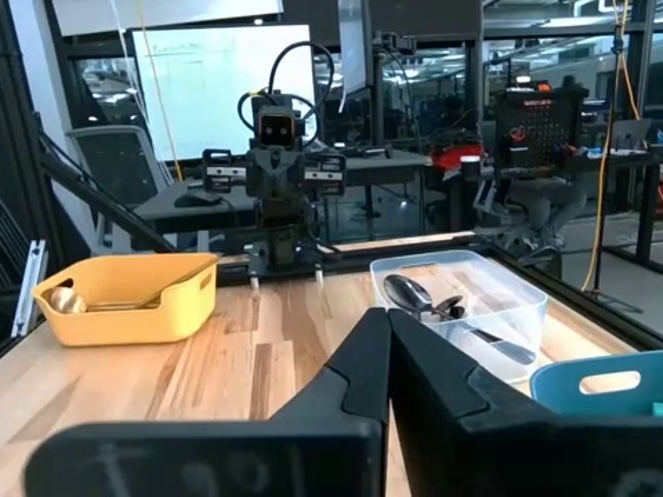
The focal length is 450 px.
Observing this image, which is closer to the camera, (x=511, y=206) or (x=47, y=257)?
(x=47, y=257)

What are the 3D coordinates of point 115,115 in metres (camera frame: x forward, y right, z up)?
(3.353, -1.592, 0.984)

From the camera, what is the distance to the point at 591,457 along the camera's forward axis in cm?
3.5

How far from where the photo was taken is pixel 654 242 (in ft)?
11.211

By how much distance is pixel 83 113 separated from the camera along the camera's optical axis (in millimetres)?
3315

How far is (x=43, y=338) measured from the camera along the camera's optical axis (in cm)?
61.4

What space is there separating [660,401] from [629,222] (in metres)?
4.010

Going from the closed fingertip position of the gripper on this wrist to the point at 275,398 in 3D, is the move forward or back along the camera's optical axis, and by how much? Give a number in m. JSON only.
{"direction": "forward", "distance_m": 0.331}

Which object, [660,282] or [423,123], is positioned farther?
[423,123]

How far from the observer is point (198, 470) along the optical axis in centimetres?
3.6

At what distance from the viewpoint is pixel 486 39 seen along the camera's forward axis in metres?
3.684

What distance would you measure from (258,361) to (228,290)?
0.252 metres

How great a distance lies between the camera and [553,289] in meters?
0.615

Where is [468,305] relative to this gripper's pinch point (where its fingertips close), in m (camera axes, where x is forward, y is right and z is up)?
(0.493, 0.172, -0.059)

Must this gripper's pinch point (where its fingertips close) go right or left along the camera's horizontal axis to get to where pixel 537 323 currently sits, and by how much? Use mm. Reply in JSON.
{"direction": "right", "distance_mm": 182}

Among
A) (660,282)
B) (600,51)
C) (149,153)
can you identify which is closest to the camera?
(149,153)

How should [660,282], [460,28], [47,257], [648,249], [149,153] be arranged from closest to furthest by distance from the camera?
[47,257], [149,153], [660,282], [648,249], [460,28]

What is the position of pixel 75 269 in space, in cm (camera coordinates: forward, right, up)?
(63.7, -35.7, -3.0)

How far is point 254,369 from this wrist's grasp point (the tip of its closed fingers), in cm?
41.4

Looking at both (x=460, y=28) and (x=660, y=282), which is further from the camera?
(x=460, y=28)

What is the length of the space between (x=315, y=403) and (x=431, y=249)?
80.0cm

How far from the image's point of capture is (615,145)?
2556 millimetres

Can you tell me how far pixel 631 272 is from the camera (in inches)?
114.58

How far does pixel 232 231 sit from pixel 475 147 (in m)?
1.946

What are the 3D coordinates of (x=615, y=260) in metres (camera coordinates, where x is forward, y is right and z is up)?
(3.163, 2.070, -0.085)

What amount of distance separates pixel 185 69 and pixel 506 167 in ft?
6.417

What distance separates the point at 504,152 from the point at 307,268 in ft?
6.104
